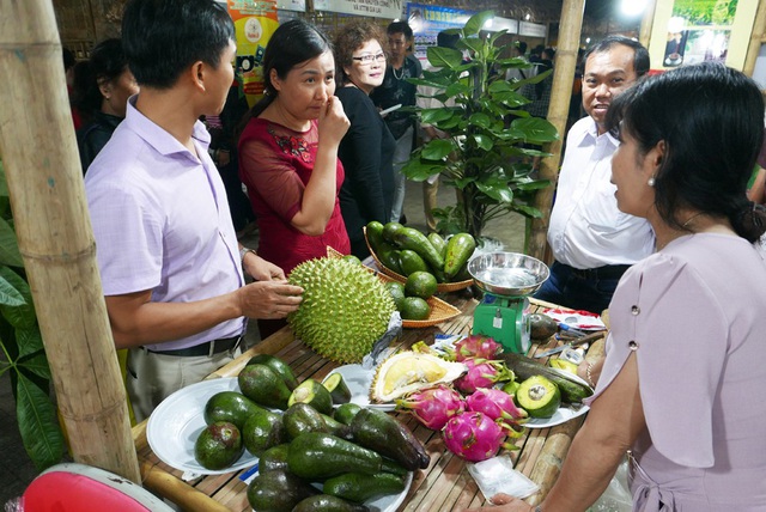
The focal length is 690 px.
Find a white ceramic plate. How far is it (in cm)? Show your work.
Location: (188, 426)
Edge pixels: (180, 469), (200, 382)
Span in pixels = sqrt((200 - 180)^2 + (469 - 382)^2) = 89 px
Real span: about 17.9 cm
Distance = focal length * real span / span in pixels = 690 * 17.9 / 89 = 138.8 cm
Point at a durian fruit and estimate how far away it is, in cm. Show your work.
Location: (340, 309)
Edge pixels: (309, 261), (368, 352)
Span in pixels = sqrt((368 - 309)^2 + (352 - 261)^2) = 108 px
Real span: about 25.1 cm
Distance = focal length * real span / span in pixels = 690 * 25.1 / 108 = 160.4 cm
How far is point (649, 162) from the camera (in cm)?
116.2
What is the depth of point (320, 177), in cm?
189.6
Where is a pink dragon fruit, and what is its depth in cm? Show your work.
Location: (433, 406)
Edge pixels: (396, 407), (464, 404)
Span in pixels = sqrt((464 - 396)^2 + (407 - 404)^2) = 68 px
Real span: about 13.5 cm
Distance = focal length * real span / span in pixels = 690 * 13.5 / 68 = 137.0 cm
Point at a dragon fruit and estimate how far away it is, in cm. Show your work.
Location: (473, 437)
Edge pixels: (442, 431), (512, 446)
Span in pixels = sqrt((512 - 442)^2 + (446 - 431)^2) = 72 px
Real span: about 13.5 cm
Distance = focal length * real span / span in pixels = 690 * 13.5 / 72 = 129.4 cm
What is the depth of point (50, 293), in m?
1.062
